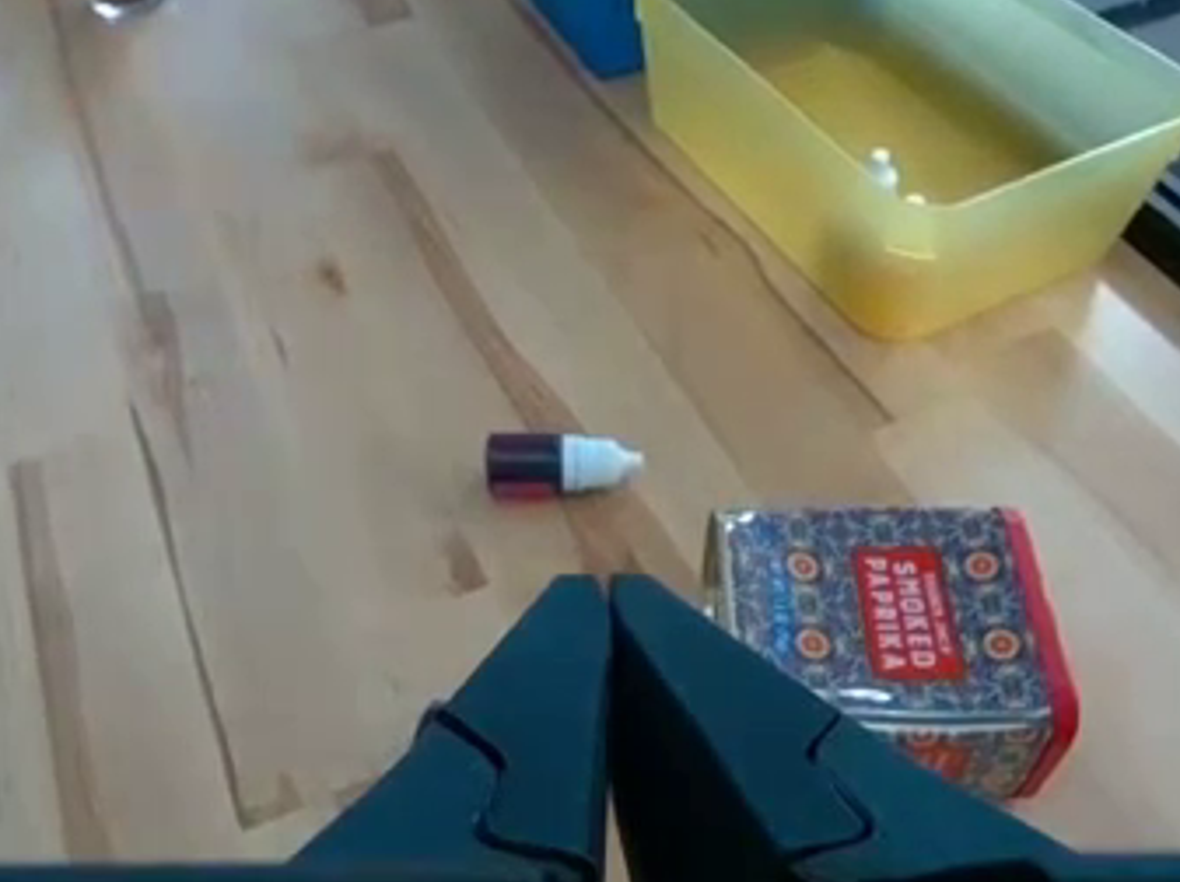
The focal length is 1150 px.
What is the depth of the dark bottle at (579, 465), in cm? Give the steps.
True size: about 4.9 cm
Edge pixels: (484, 465), (642, 465)
Size in pixels = 642 - 484 = 158 px
Depth = focal length * true size / size in pixels = 1150 * 4.9 / 158 = 35.7 cm
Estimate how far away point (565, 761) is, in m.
0.069
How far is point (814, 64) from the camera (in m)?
0.503
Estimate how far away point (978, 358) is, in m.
0.390
